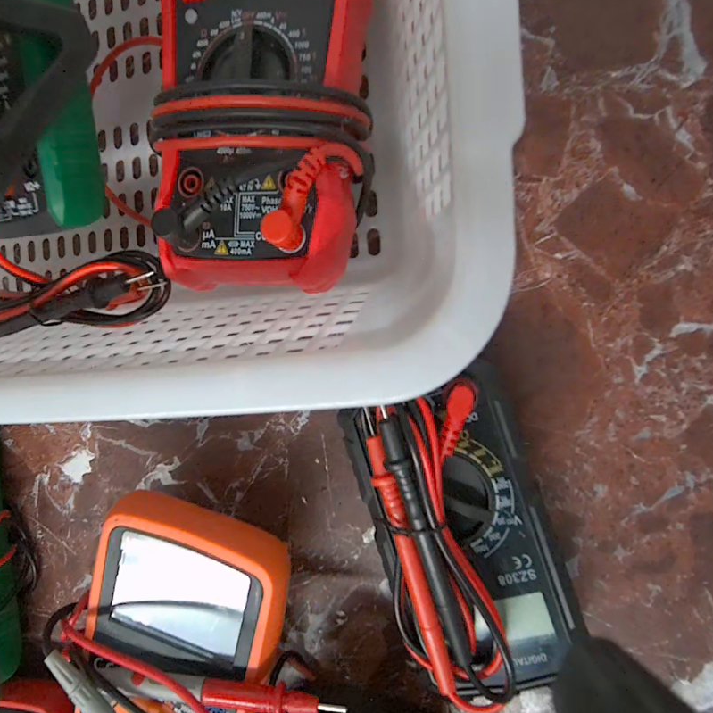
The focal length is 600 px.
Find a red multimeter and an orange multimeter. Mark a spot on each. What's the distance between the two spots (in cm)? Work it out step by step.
Red multimeter: pixel (264, 123), depth ~ 20.9 cm
Orange multimeter: pixel (193, 573), depth ~ 24.3 cm
Gap across the image ~ 16.2 cm
Depth gap = 24.3 - 20.9 = 3.4 cm
Distance = sqrt(gap across the image**2 + depth gap**2) = sqrt(16.2**2 + 3.4**2) = 16.6 cm
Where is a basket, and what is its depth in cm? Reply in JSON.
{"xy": [430, 309], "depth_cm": 16.1}
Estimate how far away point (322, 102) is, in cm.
20.6
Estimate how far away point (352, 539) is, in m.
0.273
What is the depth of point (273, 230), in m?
0.194
